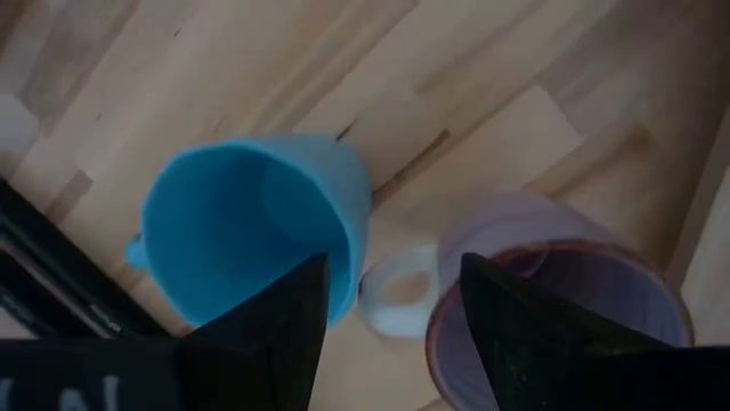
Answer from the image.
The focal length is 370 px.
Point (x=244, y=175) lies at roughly 20.0 centimeters from the camera.
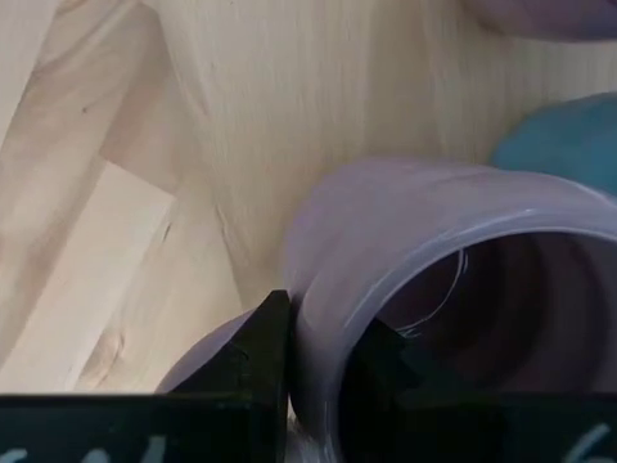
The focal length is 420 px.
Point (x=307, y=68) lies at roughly 18.2 centimeters from the camera.
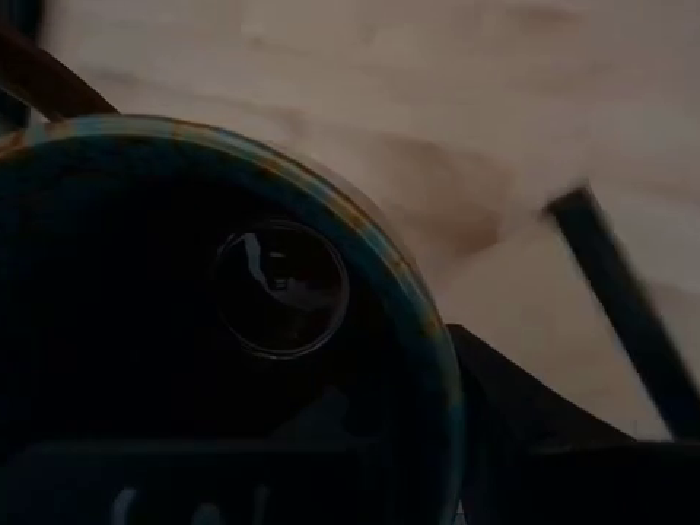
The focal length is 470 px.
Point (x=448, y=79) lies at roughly 29.7 centimeters from the camera.
